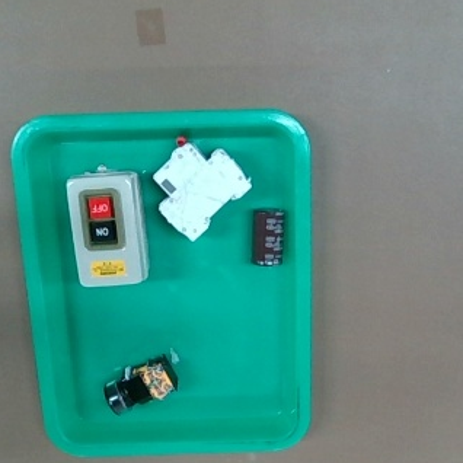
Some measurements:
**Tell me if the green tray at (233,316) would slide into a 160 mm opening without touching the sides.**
no

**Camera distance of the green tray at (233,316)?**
0.562 m

